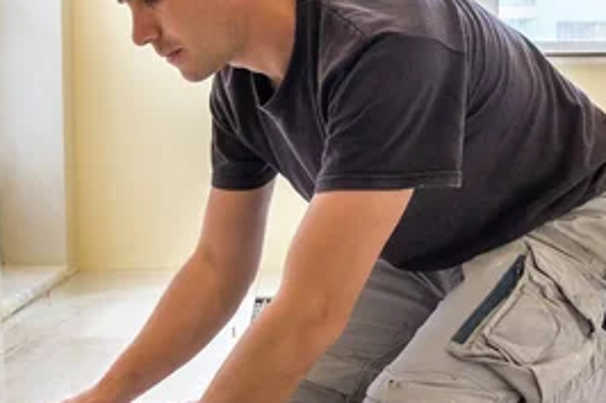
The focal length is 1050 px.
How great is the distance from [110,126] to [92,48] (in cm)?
29

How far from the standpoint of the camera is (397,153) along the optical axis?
121cm

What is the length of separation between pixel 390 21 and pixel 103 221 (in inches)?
111

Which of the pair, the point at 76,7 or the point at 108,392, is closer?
the point at 108,392

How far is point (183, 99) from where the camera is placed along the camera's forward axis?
12.8 ft

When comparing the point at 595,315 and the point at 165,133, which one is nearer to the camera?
the point at 595,315

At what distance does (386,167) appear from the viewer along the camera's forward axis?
3.97 feet

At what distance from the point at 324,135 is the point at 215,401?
39cm

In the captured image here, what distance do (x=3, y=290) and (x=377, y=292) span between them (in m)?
1.73

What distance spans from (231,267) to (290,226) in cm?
230

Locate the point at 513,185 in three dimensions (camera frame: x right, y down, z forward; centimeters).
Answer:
(32, -2, 160)

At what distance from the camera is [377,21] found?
127cm

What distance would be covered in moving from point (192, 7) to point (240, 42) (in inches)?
3.7

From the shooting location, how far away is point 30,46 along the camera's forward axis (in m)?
3.73

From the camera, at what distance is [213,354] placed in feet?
8.06

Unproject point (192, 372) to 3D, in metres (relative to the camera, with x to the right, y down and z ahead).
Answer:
(-0.24, 0.37, 2.28)

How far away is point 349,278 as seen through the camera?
1.21m

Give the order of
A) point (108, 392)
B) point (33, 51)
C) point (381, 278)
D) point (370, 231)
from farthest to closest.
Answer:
point (33, 51)
point (381, 278)
point (108, 392)
point (370, 231)

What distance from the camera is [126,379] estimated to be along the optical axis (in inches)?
59.9

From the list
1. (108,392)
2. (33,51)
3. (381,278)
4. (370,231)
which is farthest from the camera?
(33,51)

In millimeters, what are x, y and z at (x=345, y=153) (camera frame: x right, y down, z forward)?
(49, -55, 1221)

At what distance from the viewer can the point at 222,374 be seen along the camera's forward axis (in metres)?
1.21

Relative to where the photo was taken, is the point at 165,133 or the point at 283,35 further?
the point at 165,133
